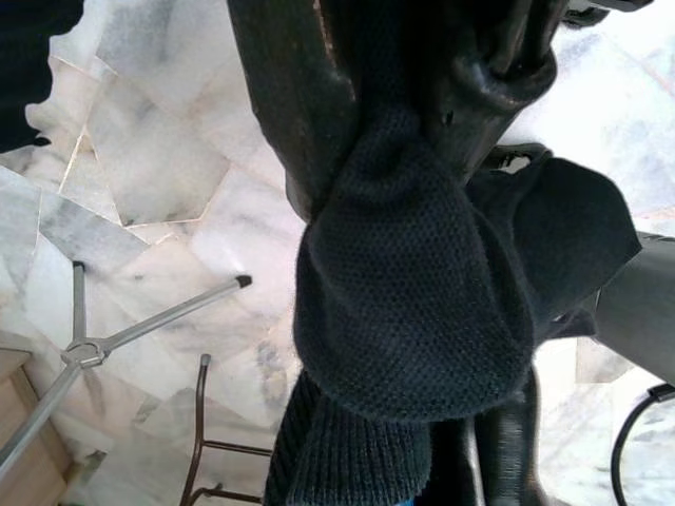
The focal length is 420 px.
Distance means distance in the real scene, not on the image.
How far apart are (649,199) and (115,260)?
1128 millimetres

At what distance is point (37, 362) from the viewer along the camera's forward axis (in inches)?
45.64

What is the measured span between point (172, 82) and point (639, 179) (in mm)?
885

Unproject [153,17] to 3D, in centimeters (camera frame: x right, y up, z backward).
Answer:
(-32.5, 42.4, -72.8)

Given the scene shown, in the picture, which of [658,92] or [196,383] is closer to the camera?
[658,92]

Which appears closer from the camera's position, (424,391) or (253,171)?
(424,391)

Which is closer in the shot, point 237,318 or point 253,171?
point 253,171

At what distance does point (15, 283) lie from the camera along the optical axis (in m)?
1.018

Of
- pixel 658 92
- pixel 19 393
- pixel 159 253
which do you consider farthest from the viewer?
pixel 19 393

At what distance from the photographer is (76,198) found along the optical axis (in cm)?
90.0

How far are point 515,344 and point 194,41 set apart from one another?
839 millimetres

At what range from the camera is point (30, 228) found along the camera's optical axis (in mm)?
941

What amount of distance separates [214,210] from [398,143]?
0.883 meters

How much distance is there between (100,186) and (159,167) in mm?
145

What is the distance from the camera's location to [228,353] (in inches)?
43.63

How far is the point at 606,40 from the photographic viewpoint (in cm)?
65.9

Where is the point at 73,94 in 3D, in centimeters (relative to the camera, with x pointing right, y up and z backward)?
(-51.5, 32.0, -80.4)

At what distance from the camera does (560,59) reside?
67.8 centimetres

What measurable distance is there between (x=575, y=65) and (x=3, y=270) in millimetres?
1289

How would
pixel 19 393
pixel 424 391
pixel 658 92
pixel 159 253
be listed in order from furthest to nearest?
pixel 19 393 > pixel 159 253 > pixel 658 92 > pixel 424 391

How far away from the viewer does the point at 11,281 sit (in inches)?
40.04

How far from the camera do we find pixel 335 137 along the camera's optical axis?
2.39 inches

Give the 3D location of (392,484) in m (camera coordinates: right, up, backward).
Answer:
(0.009, -0.036, -0.066)
